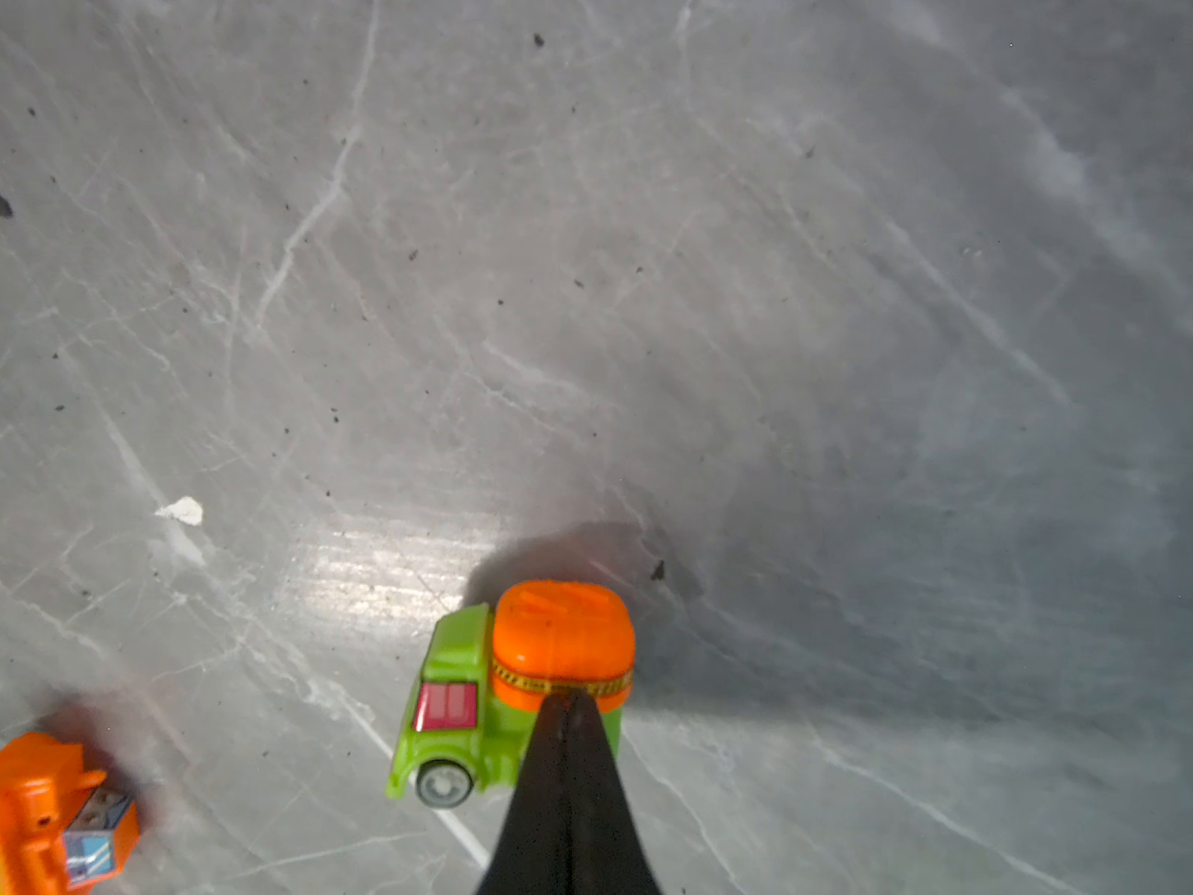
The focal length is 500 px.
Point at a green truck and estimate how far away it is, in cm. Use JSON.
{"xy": [466, 673], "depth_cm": 10.1}
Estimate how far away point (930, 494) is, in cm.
11.3
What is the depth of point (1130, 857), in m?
0.118
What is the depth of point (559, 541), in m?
0.122
